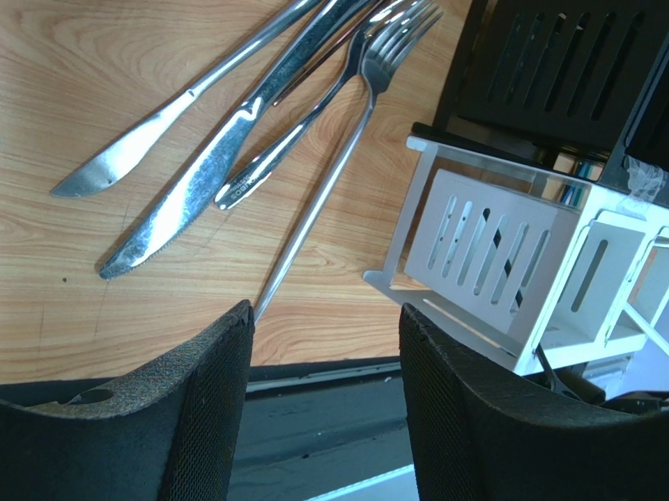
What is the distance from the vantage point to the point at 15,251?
202 millimetres

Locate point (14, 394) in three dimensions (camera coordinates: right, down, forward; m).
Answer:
(-0.165, 0.074, 0.226)

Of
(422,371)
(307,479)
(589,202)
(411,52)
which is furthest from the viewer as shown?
(307,479)

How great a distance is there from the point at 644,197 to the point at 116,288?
0.286 metres

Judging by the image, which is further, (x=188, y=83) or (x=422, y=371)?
(x=188, y=83)

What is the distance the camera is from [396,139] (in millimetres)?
305

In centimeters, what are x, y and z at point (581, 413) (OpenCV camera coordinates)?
(3.5, 2.3, 6.4)

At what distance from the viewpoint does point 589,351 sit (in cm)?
28.8

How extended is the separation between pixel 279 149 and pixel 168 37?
0.253ft

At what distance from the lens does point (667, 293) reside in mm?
336

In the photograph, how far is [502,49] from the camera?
0.901 ft

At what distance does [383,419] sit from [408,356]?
0.322 metres

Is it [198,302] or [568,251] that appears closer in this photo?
[568,251]

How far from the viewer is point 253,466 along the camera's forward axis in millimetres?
344

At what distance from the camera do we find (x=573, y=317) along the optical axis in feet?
0.967

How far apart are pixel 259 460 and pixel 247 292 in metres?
0.150

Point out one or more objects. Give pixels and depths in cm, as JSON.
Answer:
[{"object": "silver knives", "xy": [189, 172], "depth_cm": 23.1}]

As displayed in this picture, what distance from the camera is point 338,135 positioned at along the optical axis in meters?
0.277
